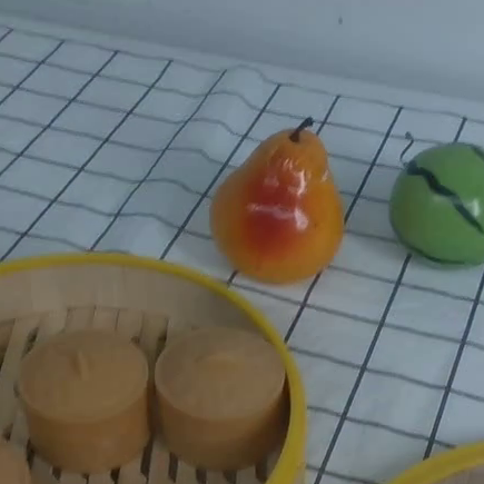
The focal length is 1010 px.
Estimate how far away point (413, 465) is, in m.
0.521
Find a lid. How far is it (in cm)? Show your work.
Position in the image: (82, 368)
Edge pixels: (20, 374), (148, 374)
Span in pixels = 148 - 20 = 128 px
Physical span ≈ 6.0 cm
Distance from the camera = focal length * physical span / span in pixels = 1010 * 6.0 / 128 = 47.3 cm
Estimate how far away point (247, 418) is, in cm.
46.1
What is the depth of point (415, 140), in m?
0.735
